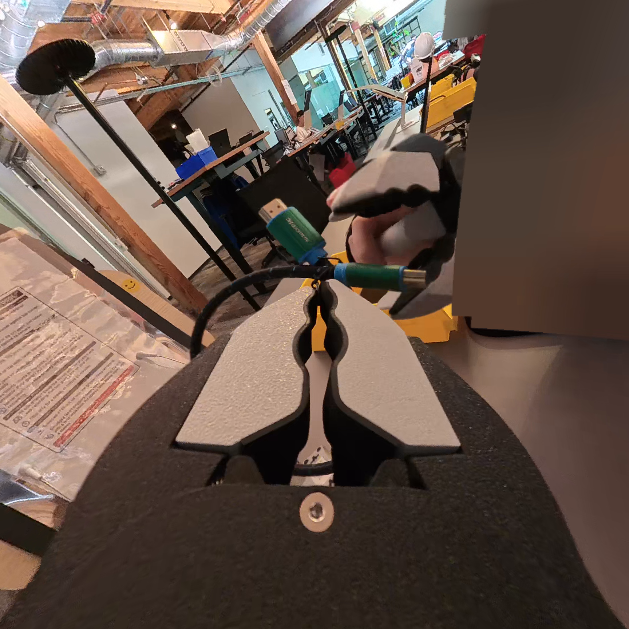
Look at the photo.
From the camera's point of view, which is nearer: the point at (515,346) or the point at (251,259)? the point at (515,346)
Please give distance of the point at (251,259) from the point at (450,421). Just about 4.465 m.
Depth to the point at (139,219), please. That's 4.851 m.
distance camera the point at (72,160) I'd estimate 2.477 m.
